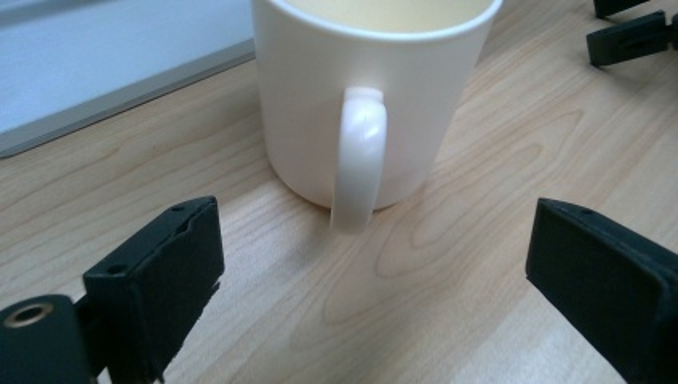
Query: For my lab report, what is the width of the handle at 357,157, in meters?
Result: 0.012m wide.
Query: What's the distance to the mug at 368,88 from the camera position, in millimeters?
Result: About 100mm.
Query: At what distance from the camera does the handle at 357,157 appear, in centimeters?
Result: Approximately 8.8cm.
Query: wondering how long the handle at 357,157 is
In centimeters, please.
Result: That's around 4.2cm.
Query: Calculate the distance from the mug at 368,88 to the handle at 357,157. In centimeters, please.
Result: About 2.4cm, straight-line.
